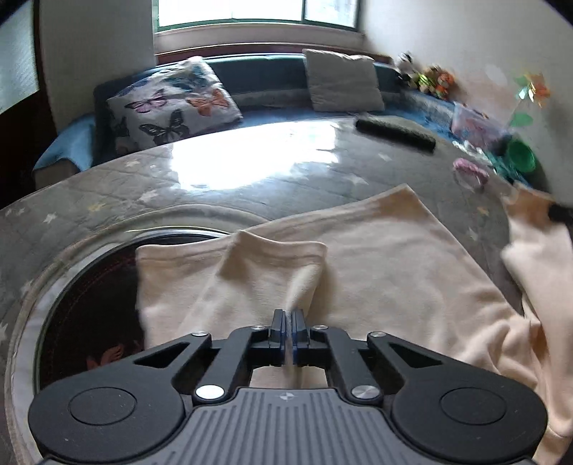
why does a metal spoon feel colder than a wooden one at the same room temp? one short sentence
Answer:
Metal conducts heat away from your hand faster than wood does.
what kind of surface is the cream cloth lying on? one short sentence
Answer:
It's lying on a shiny dark grey tabletop with a round dark inset.
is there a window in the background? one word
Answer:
Yes
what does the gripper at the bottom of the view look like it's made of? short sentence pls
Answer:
It looks like it's made of black plastic.
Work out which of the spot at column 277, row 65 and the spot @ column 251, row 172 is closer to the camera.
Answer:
the spot @ column 251, row 172
